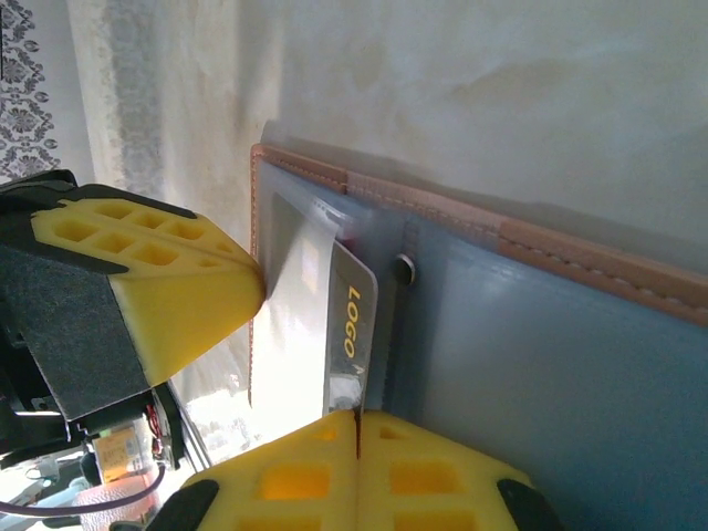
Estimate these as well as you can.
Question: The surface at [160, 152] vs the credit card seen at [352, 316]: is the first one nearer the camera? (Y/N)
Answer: N

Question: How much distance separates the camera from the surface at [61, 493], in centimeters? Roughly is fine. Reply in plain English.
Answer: The z-distance from the camera to the surface at [61, 493] is 109 centimeters.

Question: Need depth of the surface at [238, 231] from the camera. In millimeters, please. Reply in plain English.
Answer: From where the picture was taken, the surface at [238, 231] is about 175 millimeters away.

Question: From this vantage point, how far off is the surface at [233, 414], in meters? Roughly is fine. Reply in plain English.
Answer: The distance from the camera to the surface at [233, 414] is 0.23 meters.

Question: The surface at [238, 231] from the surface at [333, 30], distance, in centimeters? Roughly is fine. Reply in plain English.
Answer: In the real scene, the surface at [238, 231] and the surface at [333, 30] are separated by 9 centimeters, point to point.

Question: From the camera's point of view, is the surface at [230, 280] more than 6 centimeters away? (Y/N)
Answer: Y

